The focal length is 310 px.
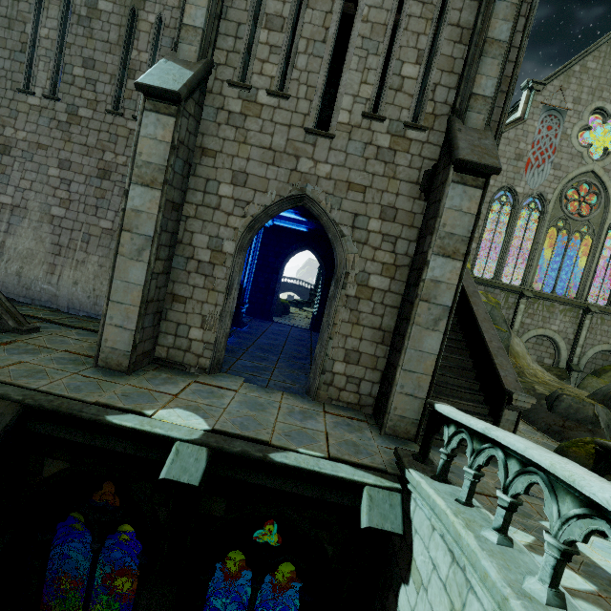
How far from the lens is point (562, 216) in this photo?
22.5m

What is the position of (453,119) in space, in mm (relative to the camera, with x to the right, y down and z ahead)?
(3362, -4205, 6918)

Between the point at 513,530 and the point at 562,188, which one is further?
the point at 562,188

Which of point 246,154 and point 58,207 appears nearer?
point 246,154

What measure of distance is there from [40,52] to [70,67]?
115cm

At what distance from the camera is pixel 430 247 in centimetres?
651

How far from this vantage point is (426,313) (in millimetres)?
6645

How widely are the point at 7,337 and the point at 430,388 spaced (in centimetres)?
991

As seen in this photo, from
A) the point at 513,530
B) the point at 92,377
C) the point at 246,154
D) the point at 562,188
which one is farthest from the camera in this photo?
the point at 562,188

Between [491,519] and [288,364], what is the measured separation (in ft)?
24.3

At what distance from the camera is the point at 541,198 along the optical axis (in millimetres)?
22297

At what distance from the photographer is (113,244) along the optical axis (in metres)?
10.6

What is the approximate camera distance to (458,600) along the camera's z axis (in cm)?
343

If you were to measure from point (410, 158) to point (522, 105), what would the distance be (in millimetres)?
22546

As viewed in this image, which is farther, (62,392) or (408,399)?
(408,399)

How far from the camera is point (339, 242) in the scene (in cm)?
763

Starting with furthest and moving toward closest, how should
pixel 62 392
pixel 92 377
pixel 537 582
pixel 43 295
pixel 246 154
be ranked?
pixel 43 295, pixel 246 154, pixel 92 377, pixel 62 392, pixel 537 582

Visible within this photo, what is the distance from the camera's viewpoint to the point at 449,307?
6.62 meters

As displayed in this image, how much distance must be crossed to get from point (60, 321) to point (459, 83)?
12654mm

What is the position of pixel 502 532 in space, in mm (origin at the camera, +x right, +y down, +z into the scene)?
(2178, 2505, 3375)

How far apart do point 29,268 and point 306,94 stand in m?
10.8

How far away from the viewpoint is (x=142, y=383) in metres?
6.55

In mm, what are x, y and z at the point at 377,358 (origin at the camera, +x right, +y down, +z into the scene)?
(1841, 1354, 7805)
